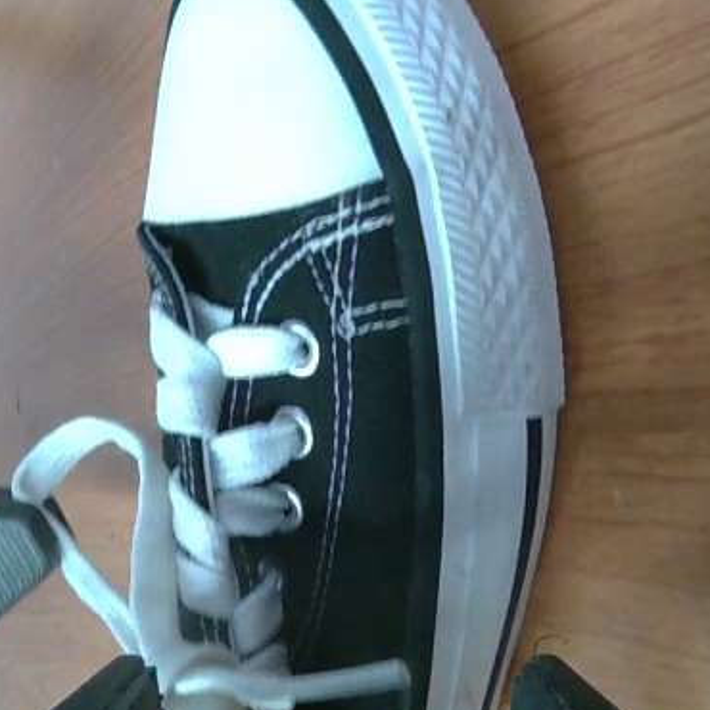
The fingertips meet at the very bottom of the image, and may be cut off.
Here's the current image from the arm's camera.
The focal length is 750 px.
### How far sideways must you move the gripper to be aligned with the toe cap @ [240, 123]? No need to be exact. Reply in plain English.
17 mm to the left to line up with the toe cap @ [240, 123].

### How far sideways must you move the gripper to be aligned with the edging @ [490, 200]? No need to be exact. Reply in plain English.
22 mm to the right to line up with the edging @ [490, 200].

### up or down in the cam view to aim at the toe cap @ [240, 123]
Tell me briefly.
That's a move up.

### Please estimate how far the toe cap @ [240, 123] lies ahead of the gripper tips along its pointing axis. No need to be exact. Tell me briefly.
66 mm along the approach axis.

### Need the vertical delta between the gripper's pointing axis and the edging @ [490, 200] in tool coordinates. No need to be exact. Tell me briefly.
The edging @ [490, 200] is 54 mm up.

